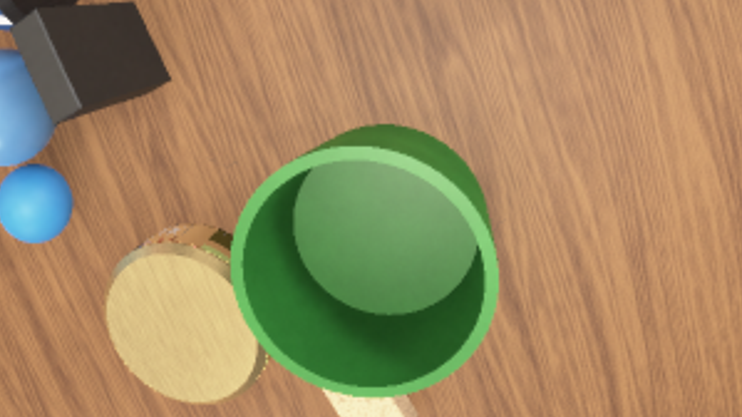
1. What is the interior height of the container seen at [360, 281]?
6 cm
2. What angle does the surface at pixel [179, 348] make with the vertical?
90 deg
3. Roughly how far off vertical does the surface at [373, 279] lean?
90 deg
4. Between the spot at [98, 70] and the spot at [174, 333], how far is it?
13 cm
